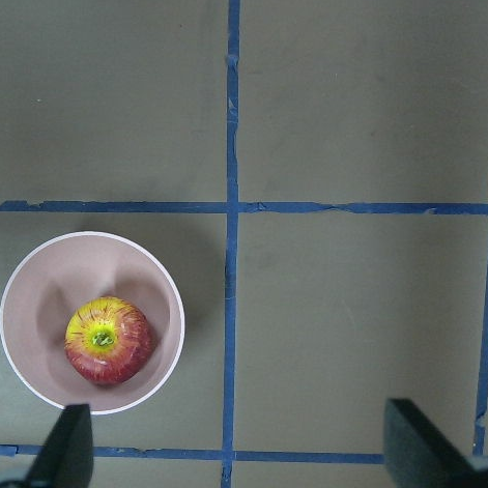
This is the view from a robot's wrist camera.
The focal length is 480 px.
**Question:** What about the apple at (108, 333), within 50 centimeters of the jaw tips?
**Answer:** Yes

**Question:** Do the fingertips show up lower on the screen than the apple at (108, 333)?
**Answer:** Yes

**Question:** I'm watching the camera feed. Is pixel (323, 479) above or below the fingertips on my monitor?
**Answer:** Below

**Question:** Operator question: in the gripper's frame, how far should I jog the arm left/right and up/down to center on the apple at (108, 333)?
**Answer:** 8.7 centimeters left, 3.9 centimeters down

